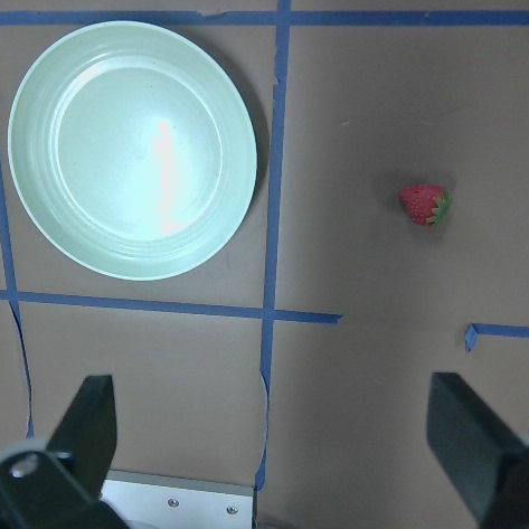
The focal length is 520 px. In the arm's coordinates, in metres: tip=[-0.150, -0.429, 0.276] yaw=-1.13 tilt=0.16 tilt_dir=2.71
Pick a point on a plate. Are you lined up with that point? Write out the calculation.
Plate: pixel (133, 148)
Where the gripper would land: (295, 203)
Gap right in the image ≈ -0.127 m
Gap up in the image ≈ 0.045 m
Image right, in the arm's axes = (cos(yaw), sin(yaw)) = (cos(-1.13), sin(-1.13)) = (0.427, -0.904)
Image up, in the arm's axes = (-sin(yaw), cos(yaw)) = (0.904, 0.427)
Move = gap right · image right + gap up · image up = -0.127 · (0.427, -0.904) + 0.045 · (0.904, 0.427) = (-0.014, 0.134) m
New position = tip + move = (-0.150, -0.429) + (-0.014, 0.134) = (-0.164, -0.295) m
Length of the move = √((-0.014)² + 0.134²) = 0.135 m
Lined up (within 0.02 m)? 0.135 ≥ 0.02, so no
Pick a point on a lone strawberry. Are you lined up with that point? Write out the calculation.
Lone strawberry: pixel (423, 201)
Where the gripper would land: (295, 203)
Gap right in the image ≈ 0.093 m
Gap up in the image ≈ 0.008 m
Image right, in the arm's axes = (cos(yaw), sin(yaw)) = (cos(-1.13), sin(-1.13)) = (0.427, -0.904)
Image up, in the arm's axes = (-sin(yaw), cos(yaw)) = (0.904, 0.427)
Move = gap right · image right + gap up · image up = 0.093 · (0.427, -0.904) + 0.008 · (0.904, 0.427) = (0.047, -0.081) m
New position = tip + move = (-0.150, -0.429) + (0.047, -0.081) = (-0.103, -0.510) m
Length of the move = √(0.047² + (-0.081)²) = 0.094 m
Lined up (within 0.02 m)? 0.094 ≥ 0.02, so no
